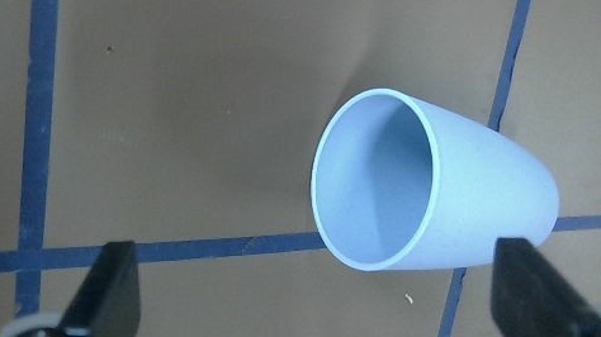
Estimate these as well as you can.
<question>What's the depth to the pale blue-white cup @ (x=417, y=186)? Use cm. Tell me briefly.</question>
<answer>Seen from the camera, the pale blue-white cup @ (x=417, y=186) lies at a depth of 29.6 cm.</answer>
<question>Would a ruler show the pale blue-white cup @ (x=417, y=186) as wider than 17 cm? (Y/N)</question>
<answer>N</answer>
